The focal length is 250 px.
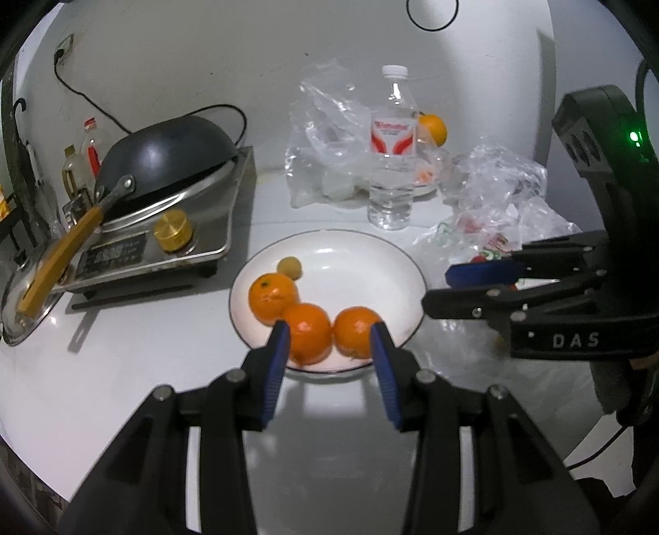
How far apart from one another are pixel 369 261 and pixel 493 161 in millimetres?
230

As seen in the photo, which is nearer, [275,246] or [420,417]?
[420,417]

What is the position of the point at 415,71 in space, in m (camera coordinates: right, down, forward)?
(0.225, -0.501, 0.477)

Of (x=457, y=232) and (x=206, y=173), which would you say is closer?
(x=457, y=232)

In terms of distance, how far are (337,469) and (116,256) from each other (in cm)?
29.7

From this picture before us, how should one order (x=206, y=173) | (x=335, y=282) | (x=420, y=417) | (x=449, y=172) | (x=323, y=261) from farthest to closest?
(x=449, y=172) → (x=206, y=173) → (x=323, y=261) → (x=335, y=282) → (x=420, y=417)

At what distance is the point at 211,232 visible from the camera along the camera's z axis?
0.23 metres

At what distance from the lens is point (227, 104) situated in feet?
1.55

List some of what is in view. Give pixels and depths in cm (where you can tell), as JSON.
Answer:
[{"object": "water bottle", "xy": [390, 152]}, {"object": "small yellow fruit", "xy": [290, 266], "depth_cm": 25.0}, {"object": "black wok", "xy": [165, 152], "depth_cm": 29.0}, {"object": "white plate", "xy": [370, 263], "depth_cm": 26.9}]

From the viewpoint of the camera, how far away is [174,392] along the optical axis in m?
0.06

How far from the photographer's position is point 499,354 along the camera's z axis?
177 mm

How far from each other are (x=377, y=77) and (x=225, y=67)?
1.199 feet

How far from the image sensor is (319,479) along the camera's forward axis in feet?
0.39

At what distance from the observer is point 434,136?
1.596 feet

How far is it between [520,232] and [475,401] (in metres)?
0.29

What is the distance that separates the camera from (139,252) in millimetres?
214

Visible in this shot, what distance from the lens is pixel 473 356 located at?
0.592 feet

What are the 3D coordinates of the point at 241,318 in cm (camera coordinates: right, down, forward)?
(-7.1, 4.4, 19.7)
